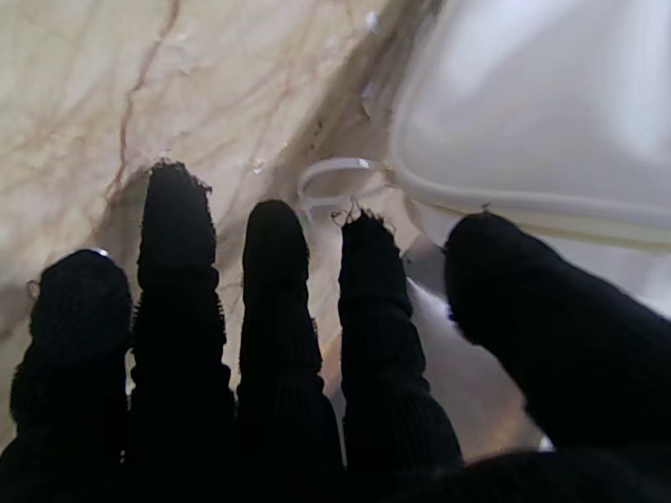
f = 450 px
The distance from the camera to the surface at <240, 207> is 176 millimetres.
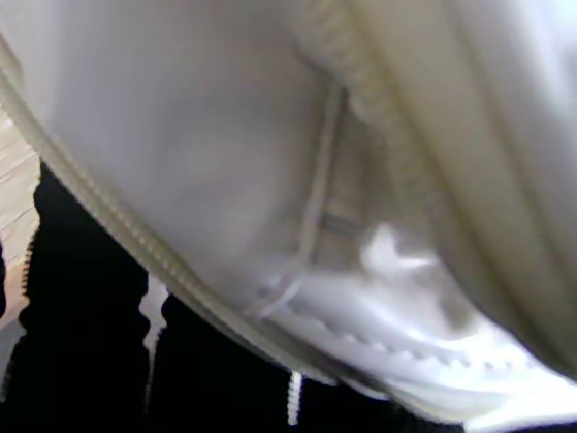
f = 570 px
The distance from the camera to the surface at <376, 282> is 78 millimetres.
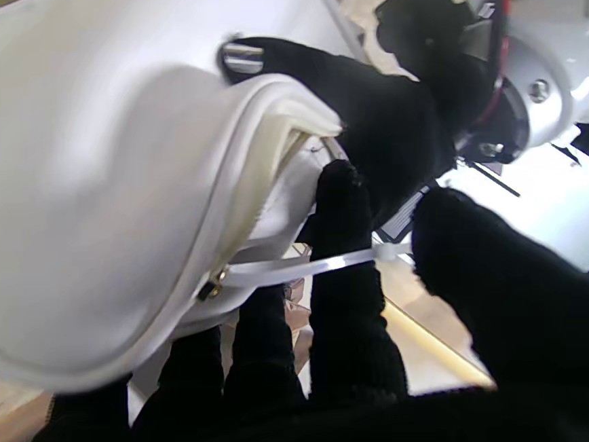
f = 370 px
The distance from the camera to the surface at <448, 11> is 206 millimetres.
